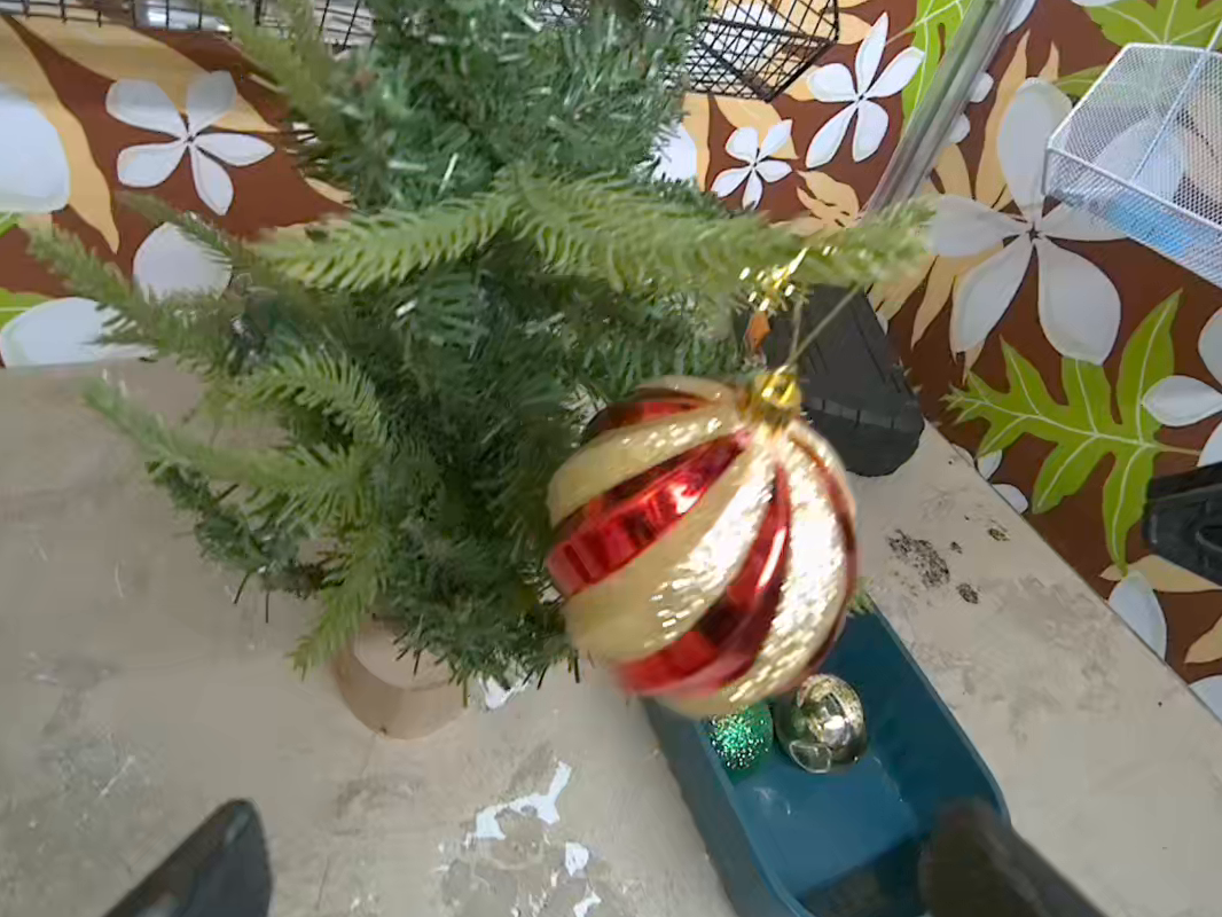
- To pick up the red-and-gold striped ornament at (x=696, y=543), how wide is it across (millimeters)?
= 68
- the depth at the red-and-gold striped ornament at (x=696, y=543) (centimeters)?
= 15.6
